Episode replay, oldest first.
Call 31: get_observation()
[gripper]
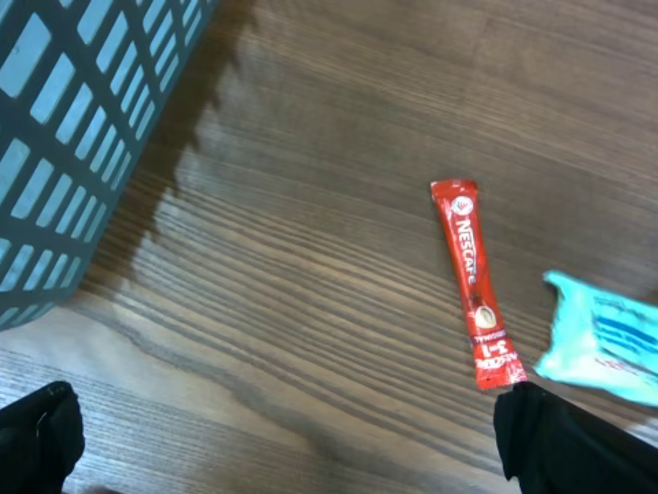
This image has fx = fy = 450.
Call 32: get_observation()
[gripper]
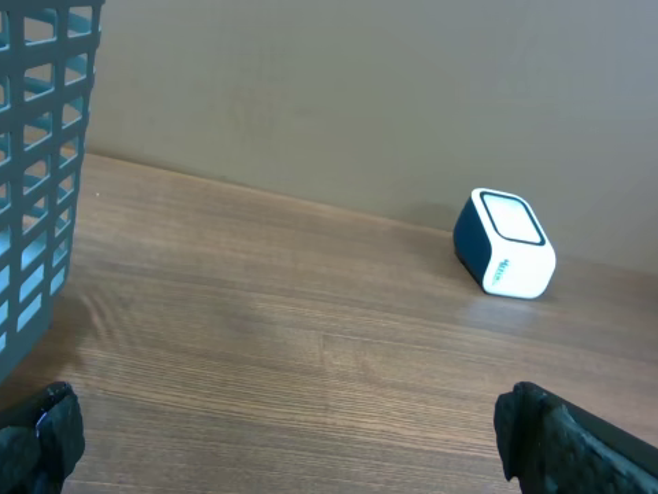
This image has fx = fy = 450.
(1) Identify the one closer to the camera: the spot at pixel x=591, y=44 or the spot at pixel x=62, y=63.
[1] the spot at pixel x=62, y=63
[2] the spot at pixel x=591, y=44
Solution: 1
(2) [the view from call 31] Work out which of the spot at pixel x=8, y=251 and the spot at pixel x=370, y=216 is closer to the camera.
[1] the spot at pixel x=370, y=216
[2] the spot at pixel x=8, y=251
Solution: 2
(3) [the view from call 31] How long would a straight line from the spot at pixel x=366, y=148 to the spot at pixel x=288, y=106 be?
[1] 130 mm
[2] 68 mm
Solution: 2
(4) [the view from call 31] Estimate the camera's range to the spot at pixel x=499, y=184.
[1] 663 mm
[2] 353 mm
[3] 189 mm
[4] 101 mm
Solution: 2
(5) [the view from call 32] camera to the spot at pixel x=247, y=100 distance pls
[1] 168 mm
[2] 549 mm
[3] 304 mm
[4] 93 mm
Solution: 2
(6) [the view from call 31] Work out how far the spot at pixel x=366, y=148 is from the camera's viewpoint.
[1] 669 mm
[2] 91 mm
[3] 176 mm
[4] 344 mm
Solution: 4
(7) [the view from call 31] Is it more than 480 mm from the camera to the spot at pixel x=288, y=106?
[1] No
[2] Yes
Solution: 1
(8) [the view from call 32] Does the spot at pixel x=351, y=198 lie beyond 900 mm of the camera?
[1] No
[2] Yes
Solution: 1
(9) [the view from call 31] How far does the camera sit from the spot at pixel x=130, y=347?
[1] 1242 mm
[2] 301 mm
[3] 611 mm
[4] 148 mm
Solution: 2
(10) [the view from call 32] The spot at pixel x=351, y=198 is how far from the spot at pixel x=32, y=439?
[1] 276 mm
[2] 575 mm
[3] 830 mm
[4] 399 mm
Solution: 2
